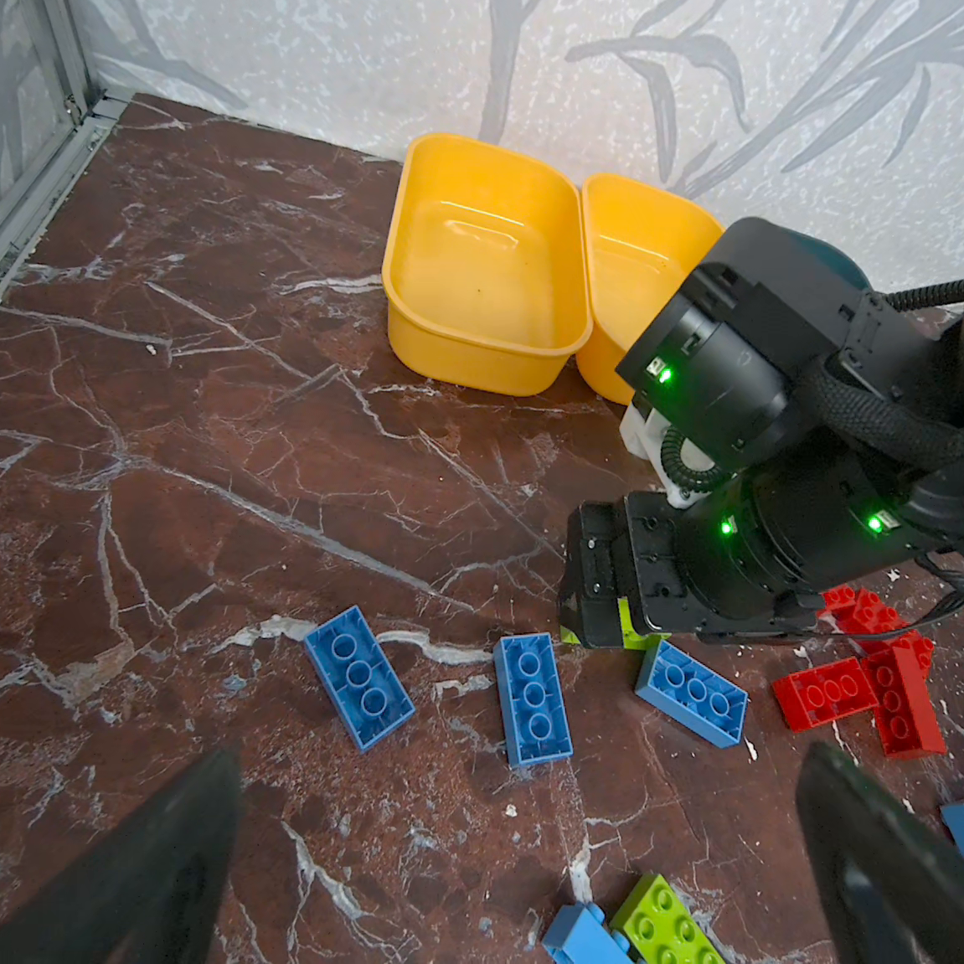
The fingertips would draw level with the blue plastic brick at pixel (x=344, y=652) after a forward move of 177 mm.
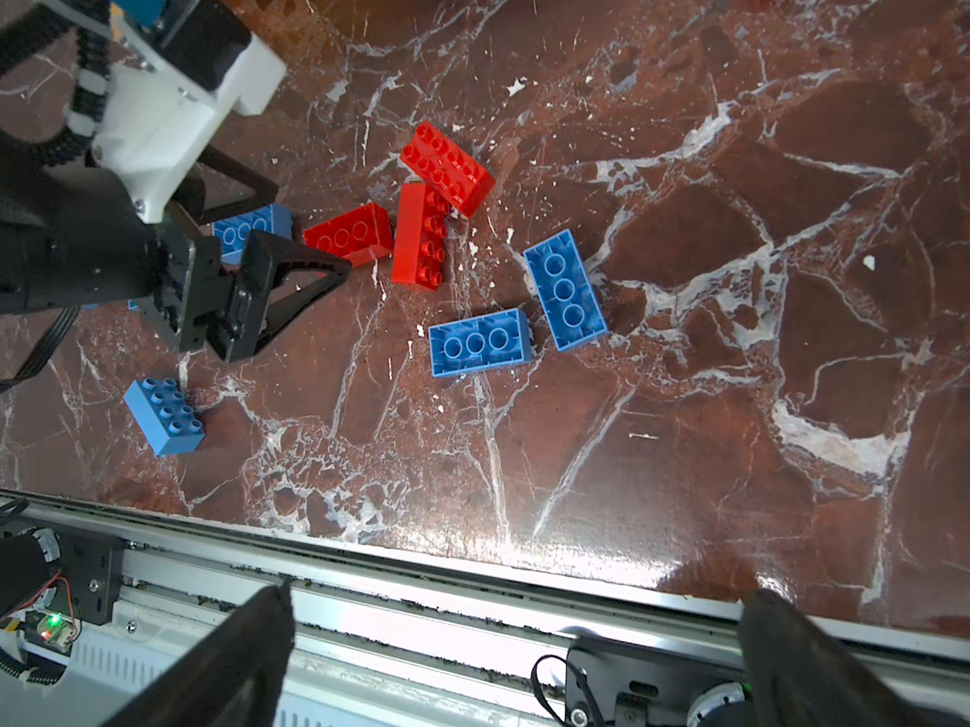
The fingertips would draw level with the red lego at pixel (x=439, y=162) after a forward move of 277 mm.
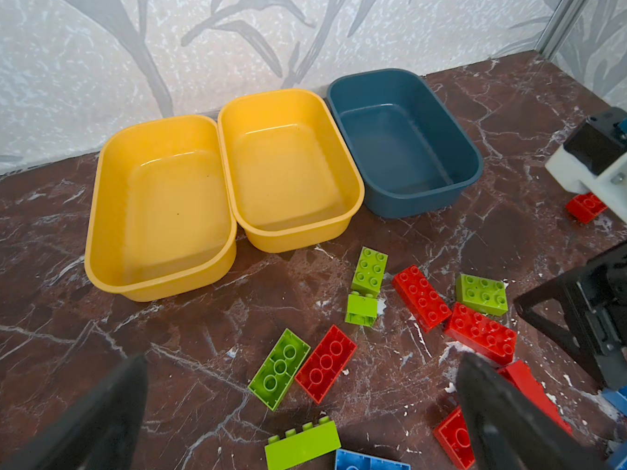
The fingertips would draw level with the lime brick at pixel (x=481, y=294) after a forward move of 208 mm.
